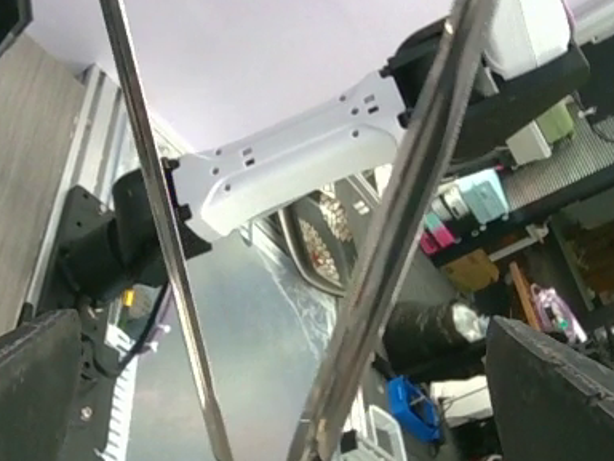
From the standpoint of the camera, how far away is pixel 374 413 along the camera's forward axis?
109.0 cm

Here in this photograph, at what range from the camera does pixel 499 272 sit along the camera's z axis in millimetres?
4270

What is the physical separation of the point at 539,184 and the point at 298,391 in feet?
12.432

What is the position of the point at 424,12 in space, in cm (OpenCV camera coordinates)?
(13.9, -25.9, 82.5)

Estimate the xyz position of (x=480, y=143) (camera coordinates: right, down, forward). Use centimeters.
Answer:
(13.0, -6.5, 52.0)

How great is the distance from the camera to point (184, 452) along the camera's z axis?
2.175ft

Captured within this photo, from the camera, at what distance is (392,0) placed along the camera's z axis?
31.89 inches

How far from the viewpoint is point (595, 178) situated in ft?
13.948

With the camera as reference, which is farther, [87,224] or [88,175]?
[88,175]

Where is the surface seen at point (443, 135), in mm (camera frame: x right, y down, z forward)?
(30, -21, 151)

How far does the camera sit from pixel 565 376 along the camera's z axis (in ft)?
0.347

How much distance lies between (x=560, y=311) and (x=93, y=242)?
295.1 cm

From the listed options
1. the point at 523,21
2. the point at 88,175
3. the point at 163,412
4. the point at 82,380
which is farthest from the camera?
the point at 88,175

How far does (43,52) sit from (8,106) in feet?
0.407

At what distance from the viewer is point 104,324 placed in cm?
63.3

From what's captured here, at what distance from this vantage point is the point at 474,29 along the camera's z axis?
0.483 ft

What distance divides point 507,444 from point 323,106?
1.472 feet

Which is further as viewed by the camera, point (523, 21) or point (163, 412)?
point (163, 412)

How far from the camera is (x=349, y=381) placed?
0.164m

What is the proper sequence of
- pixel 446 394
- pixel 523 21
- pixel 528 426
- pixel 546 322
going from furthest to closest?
pixel 446 394, pixel 546 322, pixel 523 21, pixel 528 426

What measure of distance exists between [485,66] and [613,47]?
0.544 meters

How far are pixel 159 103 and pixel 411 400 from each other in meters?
2.510

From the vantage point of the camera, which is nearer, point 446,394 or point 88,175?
point 88,175
